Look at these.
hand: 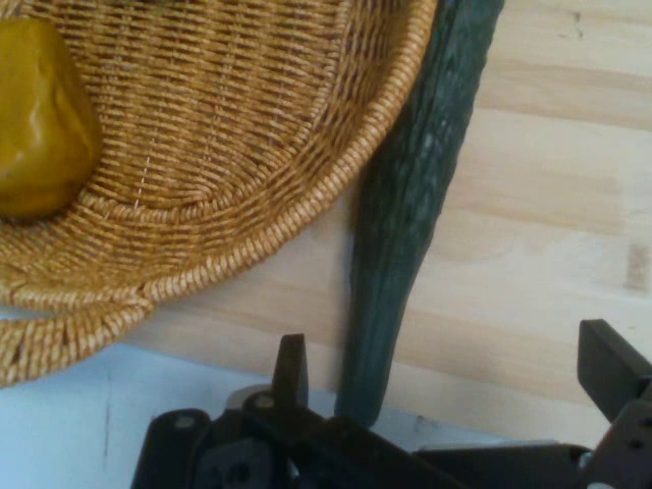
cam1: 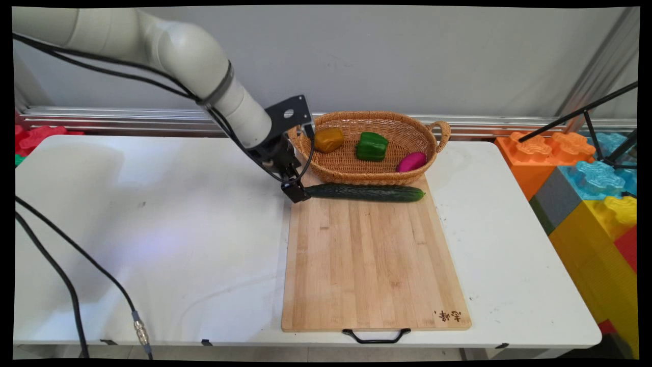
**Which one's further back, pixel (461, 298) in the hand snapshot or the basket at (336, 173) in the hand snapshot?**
pixel (461, 298) in the hand snapshot

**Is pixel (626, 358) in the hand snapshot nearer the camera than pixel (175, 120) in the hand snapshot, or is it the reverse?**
pixel (626, 358) in the hand snapshot

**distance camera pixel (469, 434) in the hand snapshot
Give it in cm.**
approx. 26.5 centimeters

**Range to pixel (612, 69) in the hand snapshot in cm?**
approx. 27.3 centimeters

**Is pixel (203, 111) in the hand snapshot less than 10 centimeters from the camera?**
no

